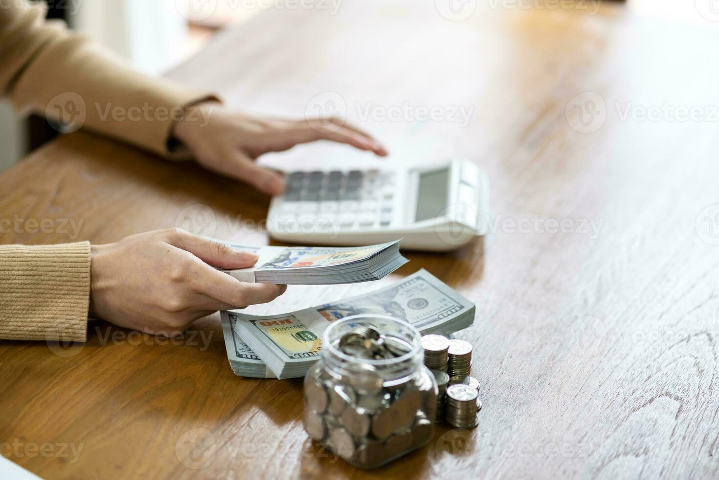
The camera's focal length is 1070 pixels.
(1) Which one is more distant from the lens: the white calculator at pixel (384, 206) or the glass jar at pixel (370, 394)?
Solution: The white calculator.
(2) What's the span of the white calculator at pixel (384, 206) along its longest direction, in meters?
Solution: Around 0.181 m.
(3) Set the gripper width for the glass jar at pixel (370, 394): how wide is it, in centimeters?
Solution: Around 8.0 cm.
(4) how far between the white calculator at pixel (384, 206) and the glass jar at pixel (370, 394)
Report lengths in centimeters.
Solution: Around 27.8 cm.
